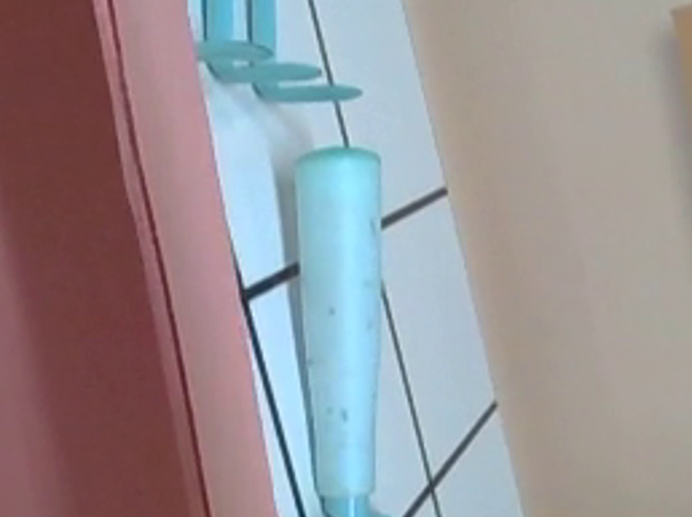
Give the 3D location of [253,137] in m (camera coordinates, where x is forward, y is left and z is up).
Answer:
(0.322, 0.028, 0.036)

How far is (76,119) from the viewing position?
10.6cm

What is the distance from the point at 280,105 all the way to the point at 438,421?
0.489ft

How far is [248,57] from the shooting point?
31.2 cm

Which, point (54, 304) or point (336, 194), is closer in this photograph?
point (54, 304)

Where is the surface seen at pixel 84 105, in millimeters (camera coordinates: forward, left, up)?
(106, 27, 15)

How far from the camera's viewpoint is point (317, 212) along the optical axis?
0.310 meters

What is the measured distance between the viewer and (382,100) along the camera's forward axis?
0.428m

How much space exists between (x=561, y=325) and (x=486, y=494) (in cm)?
9.7

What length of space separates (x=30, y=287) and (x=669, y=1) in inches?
16.32

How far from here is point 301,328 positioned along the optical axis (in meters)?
0.326

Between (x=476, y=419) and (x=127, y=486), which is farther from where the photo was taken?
(x=476, y=419)

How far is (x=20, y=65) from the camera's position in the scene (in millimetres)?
106

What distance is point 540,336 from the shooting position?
1.685 ft

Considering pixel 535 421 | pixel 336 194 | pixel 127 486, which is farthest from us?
pixel 535 421

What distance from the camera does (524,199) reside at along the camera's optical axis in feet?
1.654

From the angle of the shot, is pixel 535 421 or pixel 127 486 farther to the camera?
pixel 535 421

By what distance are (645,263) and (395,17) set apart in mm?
158

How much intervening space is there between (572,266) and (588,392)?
0.200 feet

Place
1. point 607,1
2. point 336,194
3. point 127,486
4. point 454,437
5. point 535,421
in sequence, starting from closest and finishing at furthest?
point 127,486
point 336,194
point 454,437
point 607,1
point 535,421

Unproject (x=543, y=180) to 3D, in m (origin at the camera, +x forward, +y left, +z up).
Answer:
(0.500, -0.089, 0.035)

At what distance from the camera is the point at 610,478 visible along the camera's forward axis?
516 mm

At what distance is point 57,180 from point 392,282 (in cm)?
30.1
